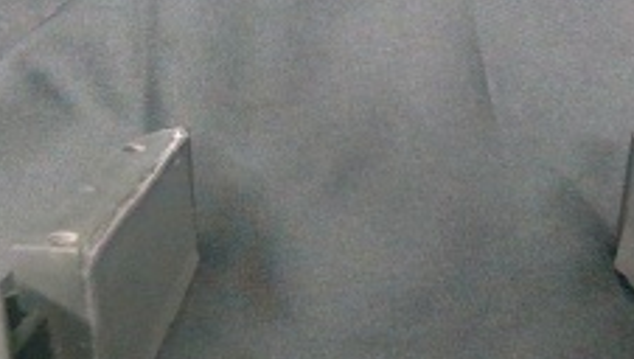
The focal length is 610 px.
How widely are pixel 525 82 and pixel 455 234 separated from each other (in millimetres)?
40

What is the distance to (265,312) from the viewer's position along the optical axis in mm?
85

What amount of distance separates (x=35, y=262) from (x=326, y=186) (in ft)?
0.158

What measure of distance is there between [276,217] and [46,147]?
0.132 feet

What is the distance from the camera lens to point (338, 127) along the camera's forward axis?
0.344 feet

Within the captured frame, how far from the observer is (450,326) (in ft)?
0.344

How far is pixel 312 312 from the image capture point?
9.1 cm

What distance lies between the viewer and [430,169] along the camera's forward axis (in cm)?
11.3

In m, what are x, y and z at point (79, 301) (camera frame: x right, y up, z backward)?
(-0.024, -0.012, -0.064)

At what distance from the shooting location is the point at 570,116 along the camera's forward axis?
123mm

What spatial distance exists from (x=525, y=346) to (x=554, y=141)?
0.039 m

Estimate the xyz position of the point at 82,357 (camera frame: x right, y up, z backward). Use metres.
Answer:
(-0.024, -0.018, -0.066)

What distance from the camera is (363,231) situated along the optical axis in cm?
10.8

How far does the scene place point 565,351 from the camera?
0.334 feet

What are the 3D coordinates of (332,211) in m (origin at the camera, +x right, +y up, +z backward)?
(0.003, -0.005, -0.095)

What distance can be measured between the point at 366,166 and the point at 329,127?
15 millimetres

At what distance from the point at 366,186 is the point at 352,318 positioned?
24mm

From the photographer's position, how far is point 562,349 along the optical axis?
0.108 meters
